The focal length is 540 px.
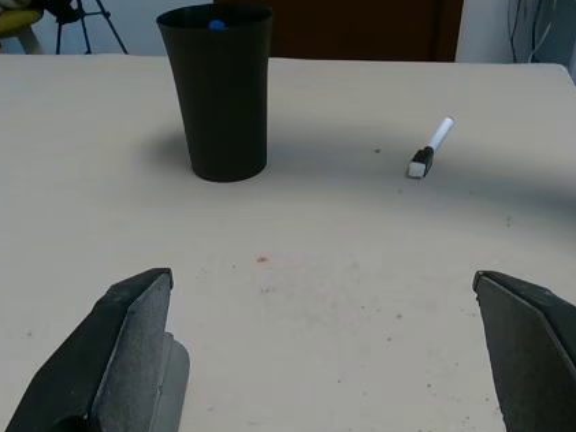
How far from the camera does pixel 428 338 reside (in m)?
0.258

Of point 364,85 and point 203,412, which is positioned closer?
point 203,412

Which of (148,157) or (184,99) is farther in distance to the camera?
(148,157)

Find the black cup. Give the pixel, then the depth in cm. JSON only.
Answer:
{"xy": [216, 93], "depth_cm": 35.4}

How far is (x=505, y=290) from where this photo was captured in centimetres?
10.5

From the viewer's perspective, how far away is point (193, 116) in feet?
1.218

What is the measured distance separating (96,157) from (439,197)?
0.276m

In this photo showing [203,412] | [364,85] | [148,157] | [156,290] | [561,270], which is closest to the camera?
[156,290]

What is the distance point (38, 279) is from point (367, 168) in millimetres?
239

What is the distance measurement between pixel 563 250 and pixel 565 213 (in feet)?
0.141

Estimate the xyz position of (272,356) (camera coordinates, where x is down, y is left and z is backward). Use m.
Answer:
(0.066, 0.007, -0.252)

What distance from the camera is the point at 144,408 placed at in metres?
0.097

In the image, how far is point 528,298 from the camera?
0.097m

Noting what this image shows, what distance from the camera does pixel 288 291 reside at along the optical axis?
0.290m

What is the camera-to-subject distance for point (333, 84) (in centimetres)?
57.1

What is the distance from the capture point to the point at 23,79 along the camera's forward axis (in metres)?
0.638

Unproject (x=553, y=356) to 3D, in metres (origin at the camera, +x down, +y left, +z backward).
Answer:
(0.023, -0.043, -0.086)

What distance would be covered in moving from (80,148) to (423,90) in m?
0.332
